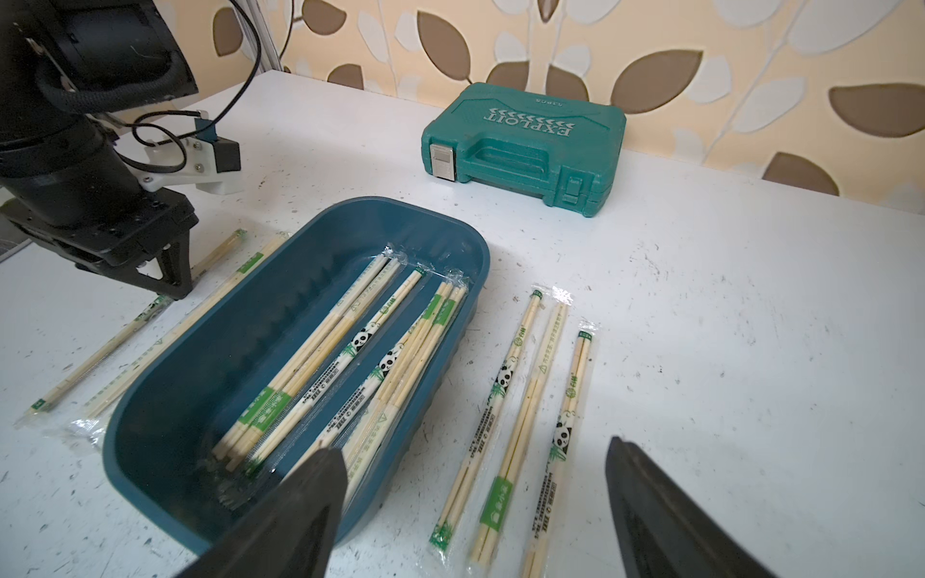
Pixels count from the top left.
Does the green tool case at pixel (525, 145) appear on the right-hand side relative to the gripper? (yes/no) Yes
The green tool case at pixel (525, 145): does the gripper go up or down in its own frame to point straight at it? Shift up.
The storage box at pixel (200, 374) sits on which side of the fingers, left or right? Left for the storage box at pixel (200, 374).
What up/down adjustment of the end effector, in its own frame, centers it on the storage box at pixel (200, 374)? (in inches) Go 2.7 in down.
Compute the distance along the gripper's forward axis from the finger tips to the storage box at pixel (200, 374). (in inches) 4.5 in along the approach axis.
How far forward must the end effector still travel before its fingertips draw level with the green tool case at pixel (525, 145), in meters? 0.377 m forward.
